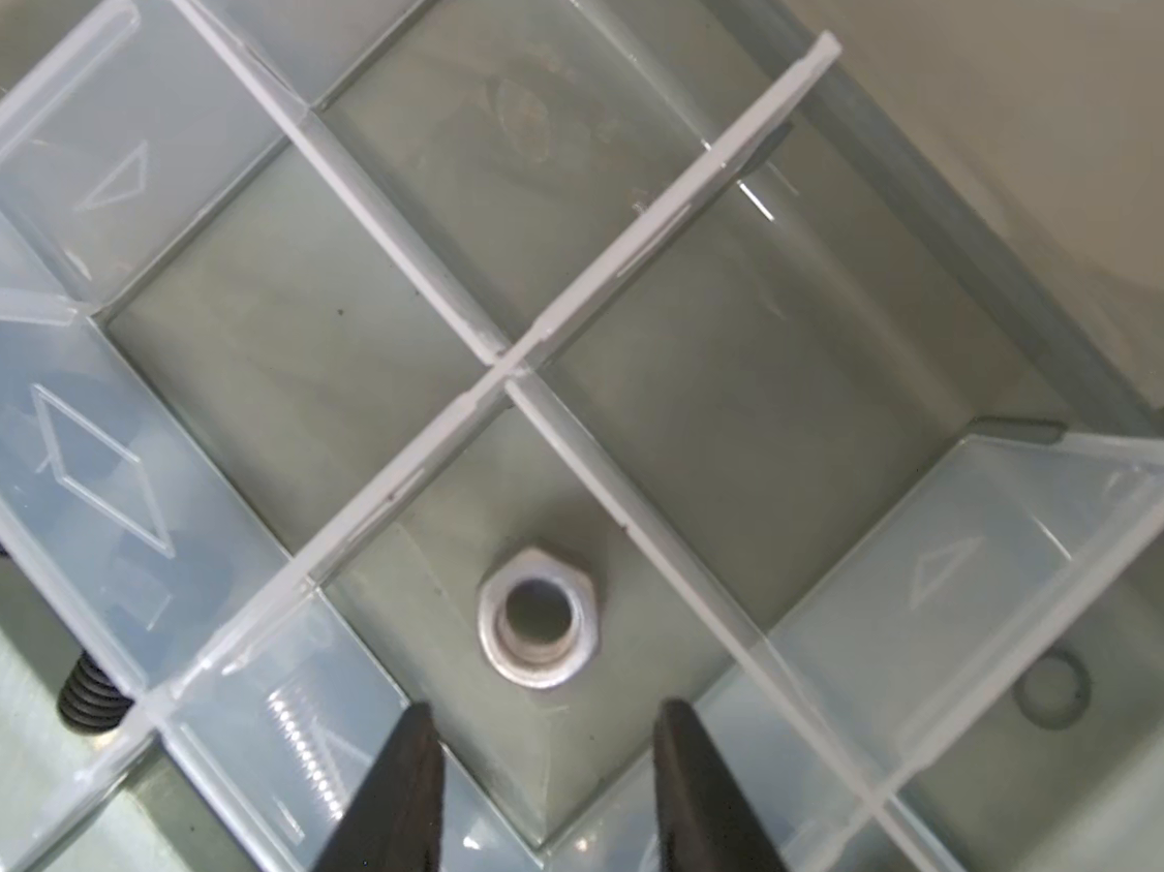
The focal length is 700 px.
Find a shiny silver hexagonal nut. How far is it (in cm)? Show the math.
Location: (534, 601)
Opposite edges: (478, 617), (599, 617)
Apparent size = 599 - 478 = 121 px
Actual size ~ 2.5 cm
Depth = focal length * actual size / apparent size = 700 * 2.5 / 121 = 14.5 cm
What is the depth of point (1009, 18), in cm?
14.7
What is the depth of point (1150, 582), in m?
0.14
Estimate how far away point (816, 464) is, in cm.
14.7
